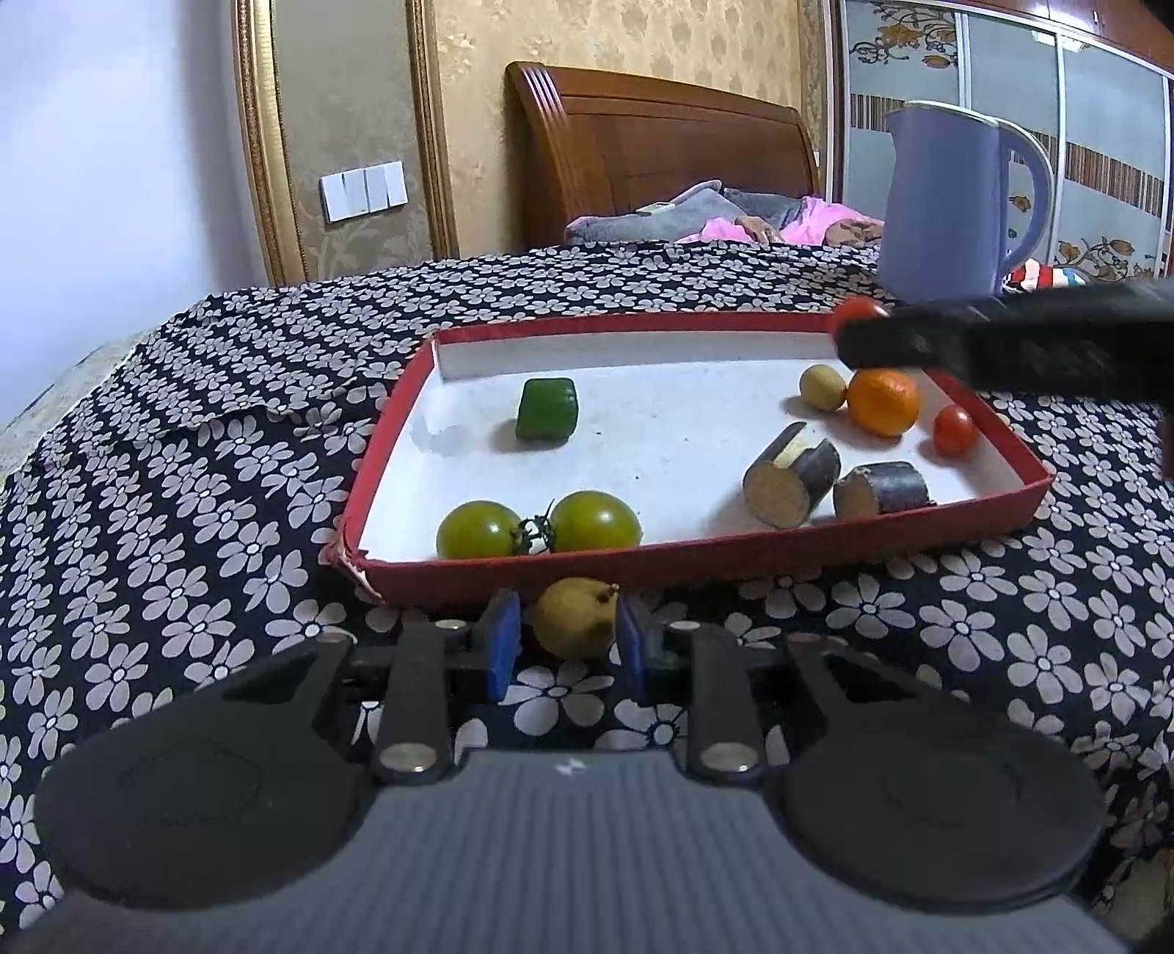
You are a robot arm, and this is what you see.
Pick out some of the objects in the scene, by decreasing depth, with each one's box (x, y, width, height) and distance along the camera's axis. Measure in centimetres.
1. wooden headboard: [506, 62, 313, 185]; 119.2 cm
2. white light switch: [382, 161, 26, 46]; 91.3 cm
3. white light switch: [363, 167, 26, 46]; 89.6 cm
4. white light switch: [343, 170, 25, 46]; 85.1 cm
5. white light switch: [321, 173, 29, 50]; 83.5 cm
6. blue-grey plastic kettle: [878, 101, 177, 202]; 43.0 cm
7. red white tray: [329, 313, 722, 297]; 30.3 cm
8. small yellow-green fruit: [799, 364, 48, 48]; 28.3 cm
9. dark green vegetable piece: [515, 378, 64, 63]; 27.1 cm
10. dark purple sugarcane piece: [743, 422, 99, 107]; 20.6 cm
11. green tomato: [550, 490, 92, 63]; 19.5 cm
12. green tomato: [436, 500, 85, 60]; 19.2 cm
13. dark purple sugarcane piece: [834, 461, 98, 58]; 19.1 cm
14. small yellow-green fruit: [530, 578, 89, 82]; 16.3 cm

